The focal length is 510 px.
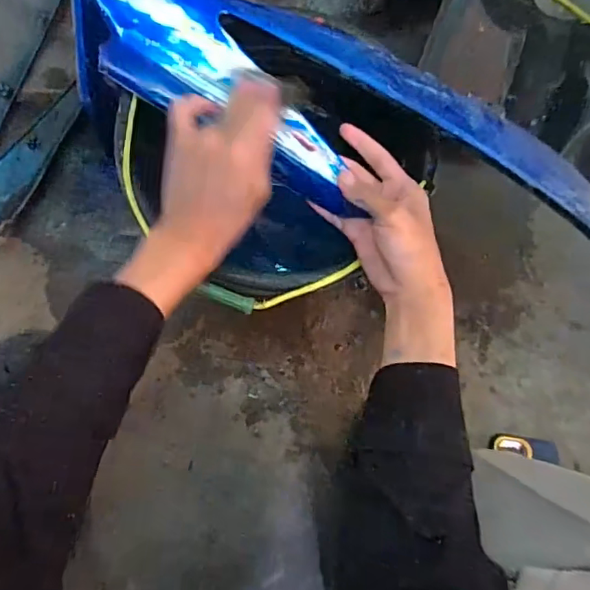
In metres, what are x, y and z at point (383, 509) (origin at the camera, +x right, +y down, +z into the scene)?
(0.061, 0.154, 0.404)

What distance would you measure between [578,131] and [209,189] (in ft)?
2.143

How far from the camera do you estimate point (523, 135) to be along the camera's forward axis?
20.70 inches

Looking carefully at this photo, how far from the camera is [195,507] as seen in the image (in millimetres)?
671

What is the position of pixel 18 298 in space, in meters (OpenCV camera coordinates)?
(-0.396, 0.005, 0.685)

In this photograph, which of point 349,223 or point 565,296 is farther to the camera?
point 565,296

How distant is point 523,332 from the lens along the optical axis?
763mm

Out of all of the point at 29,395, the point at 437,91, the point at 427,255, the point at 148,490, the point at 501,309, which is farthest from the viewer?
the point at 501,309

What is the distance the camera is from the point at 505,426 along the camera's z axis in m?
0.744

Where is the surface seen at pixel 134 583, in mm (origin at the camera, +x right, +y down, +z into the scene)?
(-193, 338, 627)

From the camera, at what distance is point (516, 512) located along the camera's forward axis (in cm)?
48.6

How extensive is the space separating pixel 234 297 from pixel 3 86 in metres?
0.561

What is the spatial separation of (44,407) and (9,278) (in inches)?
17.02

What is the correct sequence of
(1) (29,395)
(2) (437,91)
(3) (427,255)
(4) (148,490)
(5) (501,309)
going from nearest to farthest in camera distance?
(1) (29,395)
(3) (427,255)
(2) (437,91)
(4) (148,490)
(5) (501,309)

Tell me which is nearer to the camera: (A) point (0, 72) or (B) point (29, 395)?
(B) point (29, 395)

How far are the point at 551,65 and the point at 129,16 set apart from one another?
27.43 inches

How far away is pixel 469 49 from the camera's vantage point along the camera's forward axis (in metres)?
0.725

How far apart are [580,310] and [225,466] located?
53.6cm

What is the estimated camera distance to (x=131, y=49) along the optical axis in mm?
444

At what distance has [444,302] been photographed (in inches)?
16.74

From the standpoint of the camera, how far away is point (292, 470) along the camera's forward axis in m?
0.696

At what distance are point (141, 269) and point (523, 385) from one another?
586mm
